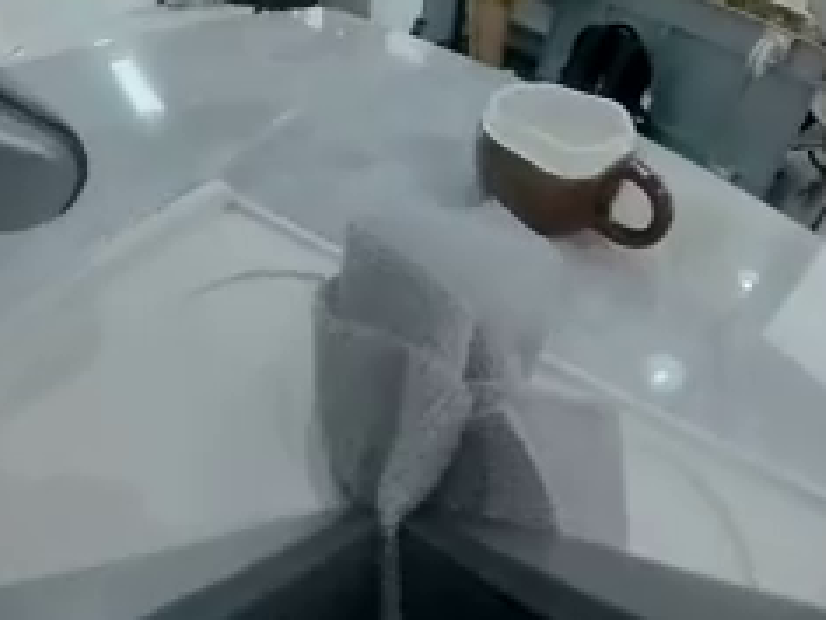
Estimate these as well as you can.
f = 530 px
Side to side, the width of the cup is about 102 millimeters.
